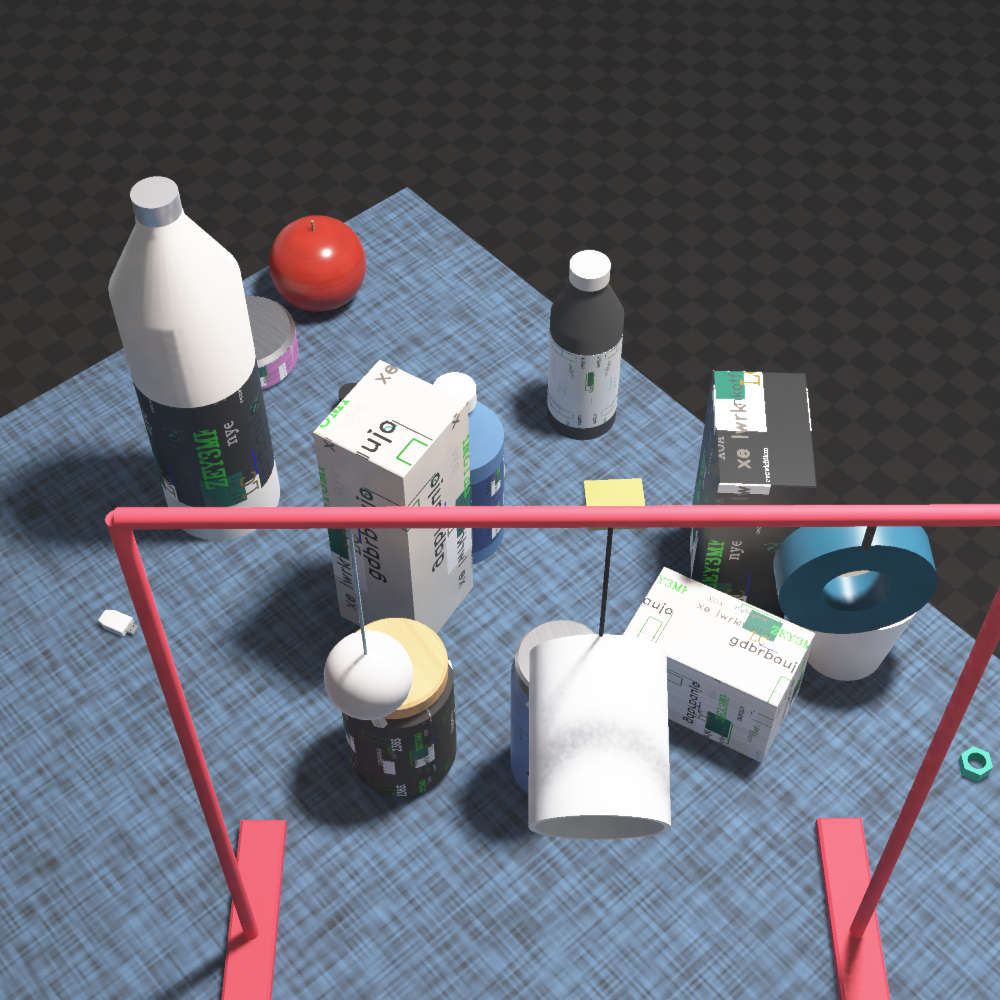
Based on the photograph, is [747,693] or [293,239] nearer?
[747,693]

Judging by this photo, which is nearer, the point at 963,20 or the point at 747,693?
the point at 747,693

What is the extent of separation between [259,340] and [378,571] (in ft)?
0.976

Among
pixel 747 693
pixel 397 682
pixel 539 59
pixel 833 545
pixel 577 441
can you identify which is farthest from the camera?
pixel 539 59

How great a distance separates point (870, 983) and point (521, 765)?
10.20 inches

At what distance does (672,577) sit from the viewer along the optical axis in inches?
42.91

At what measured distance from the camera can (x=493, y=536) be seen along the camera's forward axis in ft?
3.879

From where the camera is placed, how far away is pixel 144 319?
1.023m

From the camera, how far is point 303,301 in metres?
1.320

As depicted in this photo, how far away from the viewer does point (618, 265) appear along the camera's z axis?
8.268ft

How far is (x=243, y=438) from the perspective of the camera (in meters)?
1.133

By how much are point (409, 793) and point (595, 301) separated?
1.256 ft

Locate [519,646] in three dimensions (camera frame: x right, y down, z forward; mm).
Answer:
(12, 92, 983)

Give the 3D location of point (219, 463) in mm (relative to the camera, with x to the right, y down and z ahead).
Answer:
(-203, -26, 1137)

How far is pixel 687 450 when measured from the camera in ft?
4.138

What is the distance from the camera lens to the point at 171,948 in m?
1.009

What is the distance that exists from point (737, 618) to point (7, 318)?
170.6cm
